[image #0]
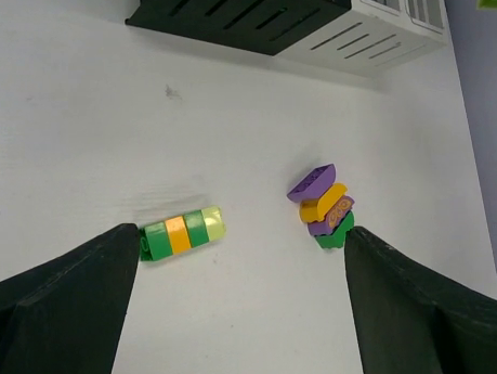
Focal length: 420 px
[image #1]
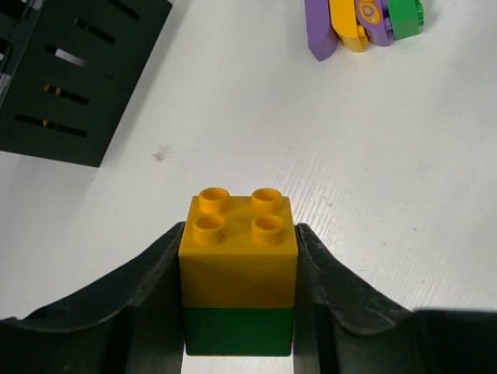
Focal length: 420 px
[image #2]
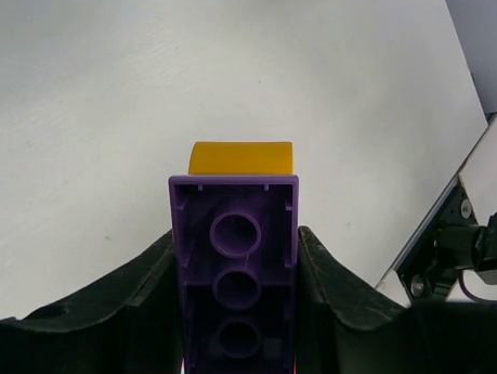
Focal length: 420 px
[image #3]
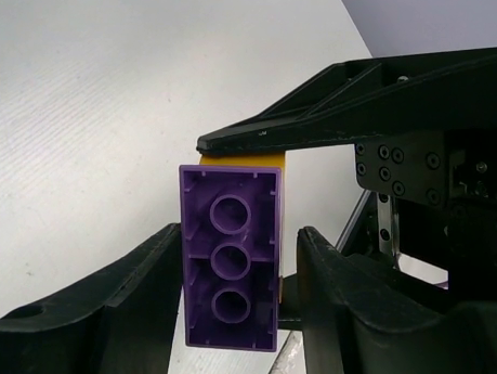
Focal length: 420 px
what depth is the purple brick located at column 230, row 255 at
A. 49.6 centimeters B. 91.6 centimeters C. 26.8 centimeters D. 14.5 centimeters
D. 14.5 centimeters

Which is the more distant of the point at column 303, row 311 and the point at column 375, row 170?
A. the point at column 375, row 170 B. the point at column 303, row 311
A. the point at column 375, row 170

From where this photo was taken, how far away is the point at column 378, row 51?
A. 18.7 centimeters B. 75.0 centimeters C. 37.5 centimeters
B. 75.0 centimeters

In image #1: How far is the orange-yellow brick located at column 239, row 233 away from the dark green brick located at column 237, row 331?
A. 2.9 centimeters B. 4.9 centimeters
A. 2.9 centimeters

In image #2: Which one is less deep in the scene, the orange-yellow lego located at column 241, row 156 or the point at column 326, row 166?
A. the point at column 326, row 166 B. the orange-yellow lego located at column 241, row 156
B. the orange-yellow lego located at column 241, row 156

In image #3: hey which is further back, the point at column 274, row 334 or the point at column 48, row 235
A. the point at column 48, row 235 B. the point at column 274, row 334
A. the point at column 48, row 235

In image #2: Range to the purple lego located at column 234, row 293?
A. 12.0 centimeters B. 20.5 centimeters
A. 12.0 centimeters

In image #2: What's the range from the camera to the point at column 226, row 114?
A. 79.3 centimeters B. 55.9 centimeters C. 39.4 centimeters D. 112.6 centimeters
C. 39.4 centimeters

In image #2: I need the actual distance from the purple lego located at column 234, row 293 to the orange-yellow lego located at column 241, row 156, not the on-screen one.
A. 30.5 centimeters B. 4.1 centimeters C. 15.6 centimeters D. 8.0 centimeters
B. 4.1 centimeters

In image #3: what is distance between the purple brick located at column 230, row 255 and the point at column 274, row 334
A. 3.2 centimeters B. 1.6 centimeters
A. 3.2 centimeters

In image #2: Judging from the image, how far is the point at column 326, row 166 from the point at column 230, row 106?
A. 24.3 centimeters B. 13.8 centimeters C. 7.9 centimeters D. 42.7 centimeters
B. 13.8 centimeters

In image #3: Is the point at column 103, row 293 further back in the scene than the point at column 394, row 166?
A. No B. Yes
A. No

